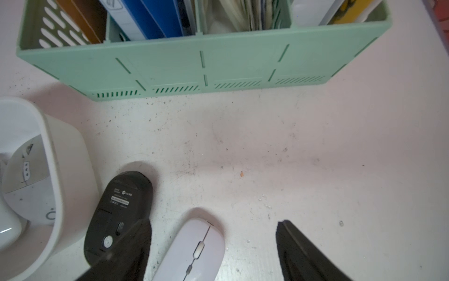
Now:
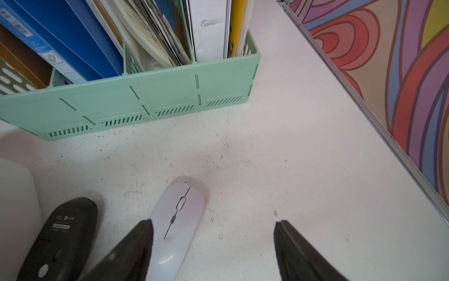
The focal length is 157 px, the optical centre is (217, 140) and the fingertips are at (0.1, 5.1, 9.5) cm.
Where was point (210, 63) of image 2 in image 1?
[314, 30]
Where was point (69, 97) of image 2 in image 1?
[126, 58]
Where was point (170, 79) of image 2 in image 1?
[251, 46]
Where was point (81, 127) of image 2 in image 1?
[130, 91]
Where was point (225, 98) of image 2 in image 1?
[302, 76]
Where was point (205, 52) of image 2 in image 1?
[305, 10]
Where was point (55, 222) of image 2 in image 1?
[114, 195]
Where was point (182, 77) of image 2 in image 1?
[267, 45]
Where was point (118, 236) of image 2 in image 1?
[171, 215]
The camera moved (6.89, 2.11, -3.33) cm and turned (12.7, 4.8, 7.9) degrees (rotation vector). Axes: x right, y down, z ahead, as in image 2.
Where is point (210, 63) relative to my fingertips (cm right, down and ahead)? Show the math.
In image 1: (314, 30)
Lens distortion: small
With the camera's turn undone = (314, 30) rotated by (-12.7, -4.8, -7.9) degrees = (276, 70)
Shift in x = 276 - 210 = 66 px
Pixels from centre = 276 - 217 = 59 px
Depth = (focal length × move right - pixels from centre × move ahead) / shift = (157 × 6.89 - 59 × (-3.33)) / 66 = (1081.73 - (-196.47)) / 66 = 1278.2 / 66 = 19.4 cm
Right of the camera ≈ -0.8 cm
Down from the camera ≈ -8.8 cm
Offset = (right, down, depth) - fingertips = (-0.8, -8.8, 19.4) - (0.1, 5.1, 9.5) = (-0.9, -13.9, 9.9) cm
Between the fingers? no
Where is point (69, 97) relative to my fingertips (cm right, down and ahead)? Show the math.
In image 1: (126, 58)
Lens distortion: small
With the camera's turn undone = (126, 58) rotated by (-12.7, -4.8, -7.9) degrees = (108, 108)
Shift in x = 108 - 69 = 39 px
Pixels from centre = 108 - 217 = -109 px
Depth = (focal length × move right - pixels from centre × move ahead) / shift = (157 × 6.89 - (-109) × (-3.33)) / 39 = (1081.73 - 362.97) / 39 = 718.76 / 39 = 18.4 cm
Right of the camera ≈ -17.3 cm
Down from the camera ≈ -4.6 cm
Offset = (right, down, depth) - fingertips = (-17.3, -4.6, 18.4) - (0.1, 5.1, 9.5) = (-17.4, -9.7, 8.9) cm
Between the fingers? no
